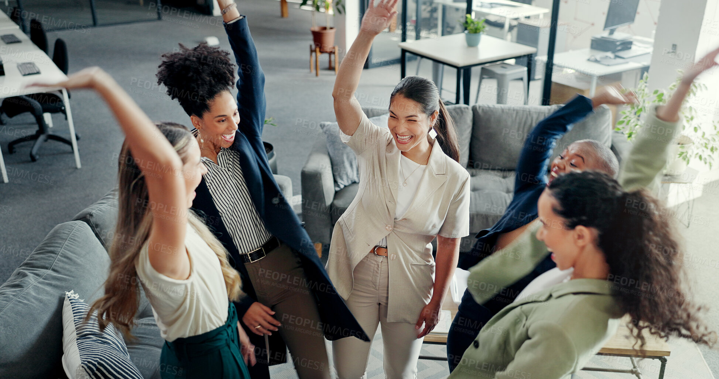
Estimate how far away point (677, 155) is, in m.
3.543
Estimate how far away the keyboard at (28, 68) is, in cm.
455.9
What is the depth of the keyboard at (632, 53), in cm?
470.3
